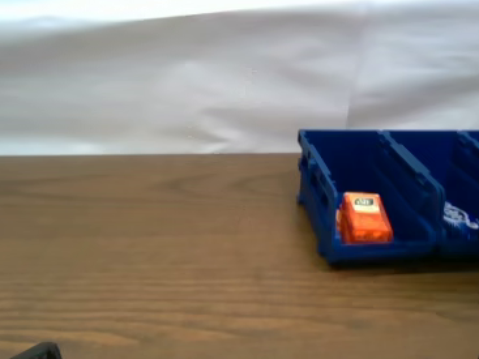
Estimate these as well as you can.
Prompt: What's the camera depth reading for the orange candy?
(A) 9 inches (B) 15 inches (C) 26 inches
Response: (B)

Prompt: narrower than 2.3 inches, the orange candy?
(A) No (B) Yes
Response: (B)

